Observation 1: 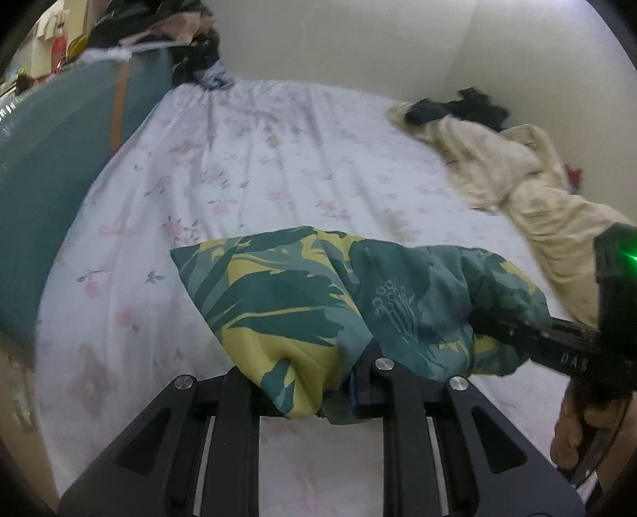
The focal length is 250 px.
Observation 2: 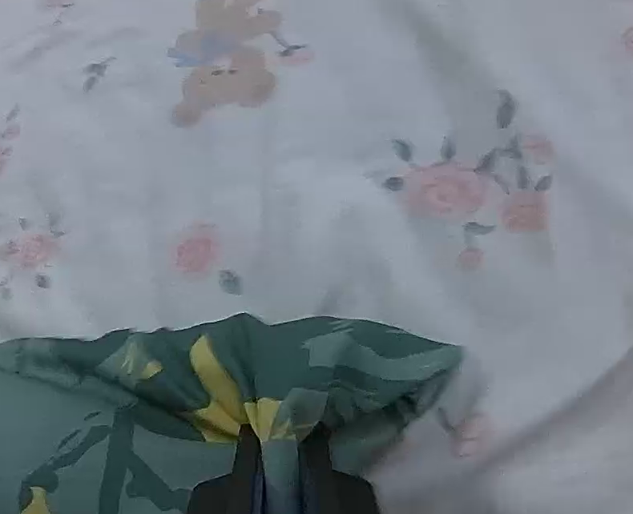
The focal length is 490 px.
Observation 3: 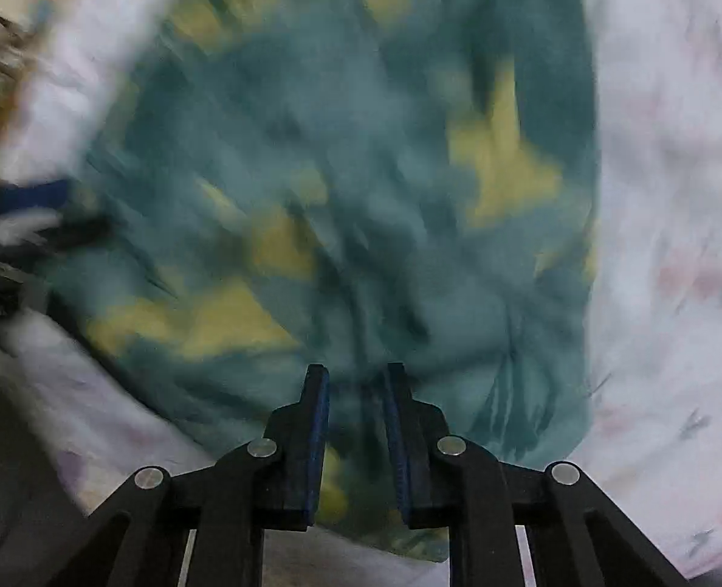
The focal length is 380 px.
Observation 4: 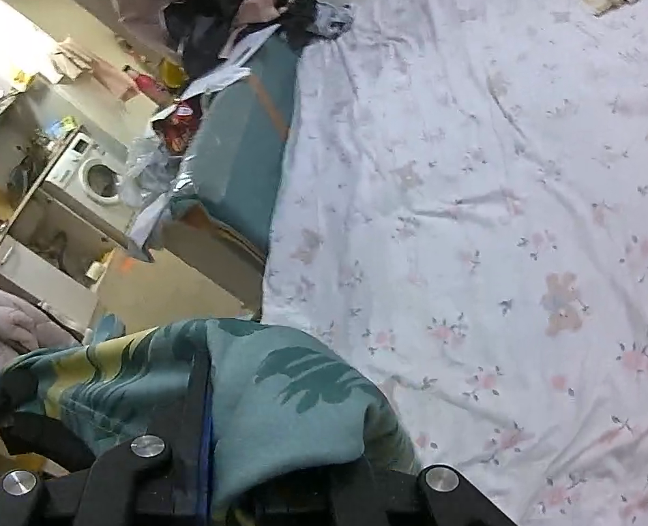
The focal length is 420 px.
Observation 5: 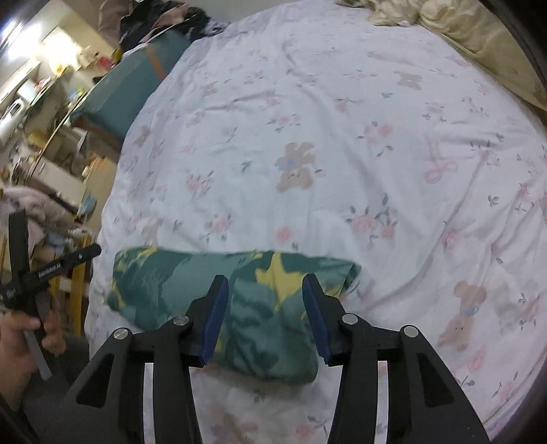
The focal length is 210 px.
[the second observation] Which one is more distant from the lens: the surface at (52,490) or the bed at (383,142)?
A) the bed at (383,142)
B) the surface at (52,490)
A
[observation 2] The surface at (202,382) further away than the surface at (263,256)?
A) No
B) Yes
A
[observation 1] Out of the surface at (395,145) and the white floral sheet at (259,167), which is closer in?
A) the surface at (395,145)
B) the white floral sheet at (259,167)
B
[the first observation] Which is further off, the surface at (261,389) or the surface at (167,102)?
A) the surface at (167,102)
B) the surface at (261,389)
A
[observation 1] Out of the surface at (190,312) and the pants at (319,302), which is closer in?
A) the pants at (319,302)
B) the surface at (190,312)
A
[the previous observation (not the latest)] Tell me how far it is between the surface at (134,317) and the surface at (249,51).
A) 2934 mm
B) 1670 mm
B
